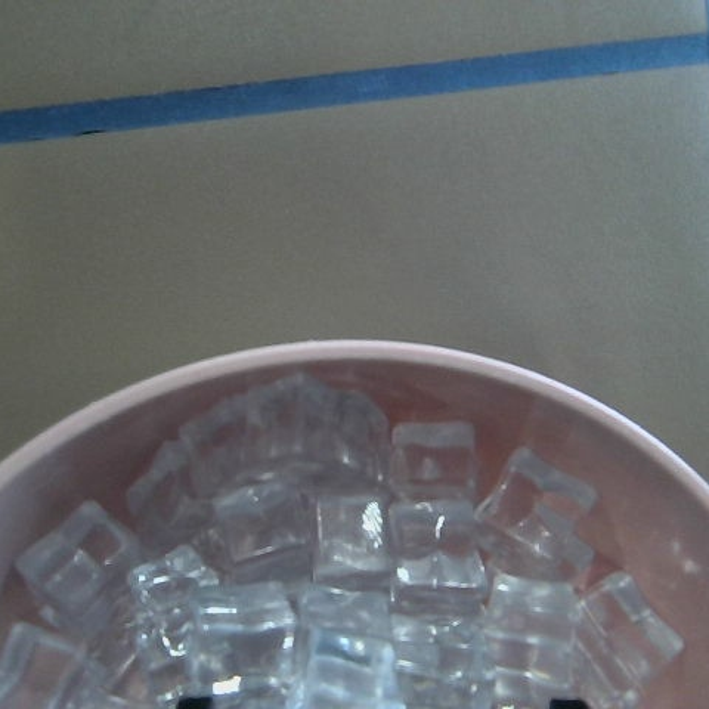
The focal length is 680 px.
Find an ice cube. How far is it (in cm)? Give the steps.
Location: (432, 454)
Endpoints: (390, 460), (476, 460)
Apparent span = 476 - 390 = 86 px
True span ≈ 2.3 cm
Depth = focal length × true span / apparent span = 680 × 2.3 / 86 = 18.2 cm
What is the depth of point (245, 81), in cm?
21.9
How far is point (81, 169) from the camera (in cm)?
21.6
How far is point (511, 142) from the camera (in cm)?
22.7
